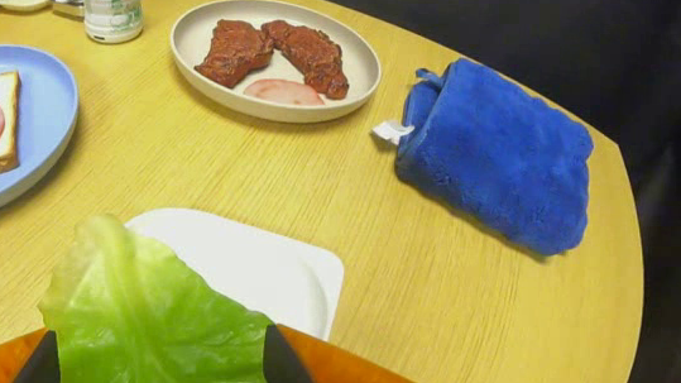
camera-nearest of pixel (90, 321) and the round wooden table at (459, 307)	Pixel (90, 321).
camera-nearest of pixel (3, 309) and pixel (359, 247)	Pixel (3, 309).
camera-nearest of pixel (265, 75) and pixel (115, 215)	Pixel (115, 215).
camera-nearest of pixel (193, 168) and pixel (316, 285)	Pixel (316, 285).
